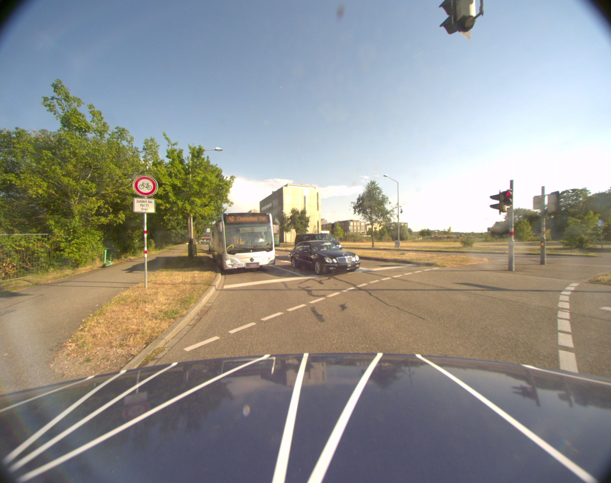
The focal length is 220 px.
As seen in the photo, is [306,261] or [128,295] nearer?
[128,295]

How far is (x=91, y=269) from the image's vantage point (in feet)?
39.6

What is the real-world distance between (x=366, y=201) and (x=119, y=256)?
96.5 ft

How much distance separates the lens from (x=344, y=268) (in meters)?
9.25

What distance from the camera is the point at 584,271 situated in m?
8.44

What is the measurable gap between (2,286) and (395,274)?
1534cm

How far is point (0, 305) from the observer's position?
18.8ft

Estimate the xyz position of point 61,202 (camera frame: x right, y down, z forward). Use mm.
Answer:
(-13360, -2130, 12075)

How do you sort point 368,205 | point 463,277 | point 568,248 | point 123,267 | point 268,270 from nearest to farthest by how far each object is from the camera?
point 463,277, point 268,270, point 123,267, point 568,248, point 368,205

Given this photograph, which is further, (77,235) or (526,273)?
(77,235)

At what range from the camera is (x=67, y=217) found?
10.7m

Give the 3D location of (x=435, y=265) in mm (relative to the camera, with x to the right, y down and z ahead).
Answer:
(6253, 1184, 10468)

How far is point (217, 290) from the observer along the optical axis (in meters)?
7.75

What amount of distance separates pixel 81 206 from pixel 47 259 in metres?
2.78

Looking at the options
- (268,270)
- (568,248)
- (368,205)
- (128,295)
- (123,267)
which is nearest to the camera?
(128,295)

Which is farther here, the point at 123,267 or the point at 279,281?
the point at 123,267

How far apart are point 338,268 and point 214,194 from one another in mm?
10253

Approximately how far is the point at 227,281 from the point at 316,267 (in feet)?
12.6

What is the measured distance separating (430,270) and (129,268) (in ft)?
54.5

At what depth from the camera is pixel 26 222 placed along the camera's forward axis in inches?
487

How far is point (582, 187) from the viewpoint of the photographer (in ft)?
212

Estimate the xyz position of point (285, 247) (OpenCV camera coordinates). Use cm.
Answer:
(-315, 98, 3498)

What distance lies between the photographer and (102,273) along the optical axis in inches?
443
